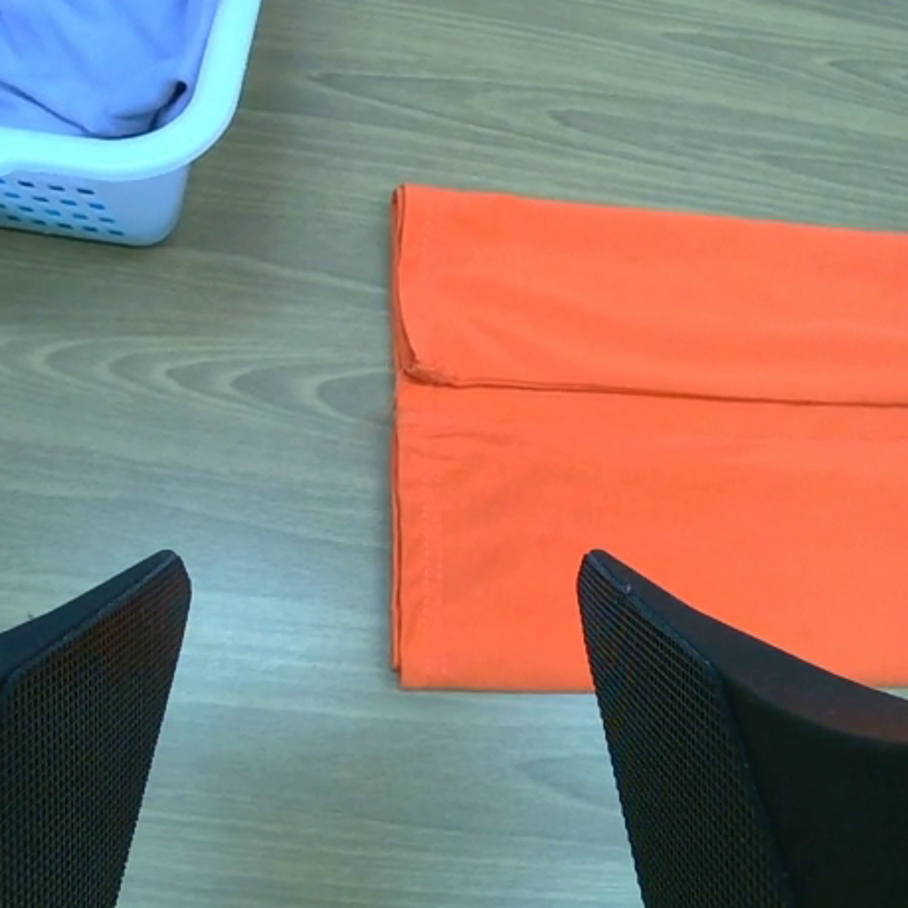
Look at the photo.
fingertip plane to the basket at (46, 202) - 0.185 metres
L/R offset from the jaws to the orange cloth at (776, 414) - 0.178 metres right
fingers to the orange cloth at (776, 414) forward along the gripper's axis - 0.168 metres
